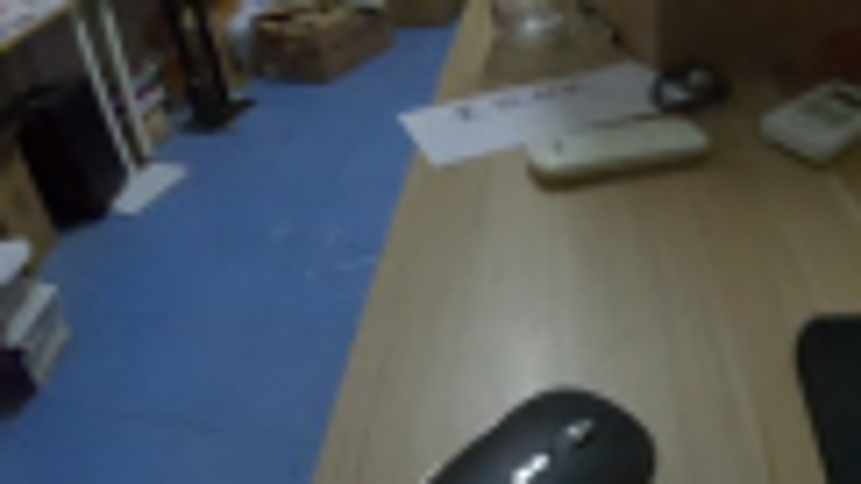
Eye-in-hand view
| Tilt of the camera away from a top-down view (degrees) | 55 deg |
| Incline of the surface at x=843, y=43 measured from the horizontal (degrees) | 89 deg |
